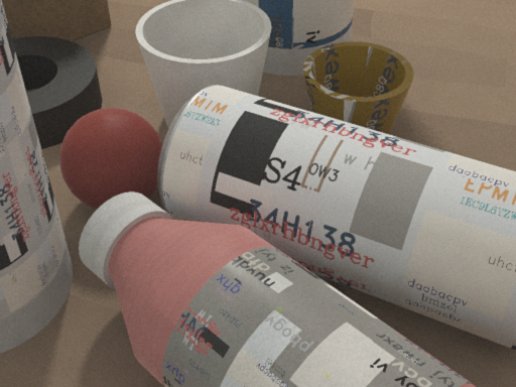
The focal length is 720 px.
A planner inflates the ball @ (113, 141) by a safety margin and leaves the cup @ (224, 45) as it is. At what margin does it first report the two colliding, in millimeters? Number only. 21
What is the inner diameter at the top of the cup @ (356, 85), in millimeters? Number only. 39
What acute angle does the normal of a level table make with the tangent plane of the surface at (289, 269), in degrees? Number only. 60
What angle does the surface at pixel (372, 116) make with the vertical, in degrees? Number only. 12
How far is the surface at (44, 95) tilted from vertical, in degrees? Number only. 90
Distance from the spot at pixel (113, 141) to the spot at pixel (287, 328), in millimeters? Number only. 112
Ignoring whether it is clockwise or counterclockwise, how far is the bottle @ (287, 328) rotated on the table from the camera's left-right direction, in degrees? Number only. 44
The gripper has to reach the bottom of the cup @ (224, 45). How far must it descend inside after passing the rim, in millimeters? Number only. 43
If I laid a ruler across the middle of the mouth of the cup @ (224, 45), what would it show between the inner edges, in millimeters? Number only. 51
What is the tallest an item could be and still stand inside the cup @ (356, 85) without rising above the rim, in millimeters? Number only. 26
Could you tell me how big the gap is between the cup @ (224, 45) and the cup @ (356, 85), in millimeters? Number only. 16
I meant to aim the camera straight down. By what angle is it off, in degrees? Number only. 48
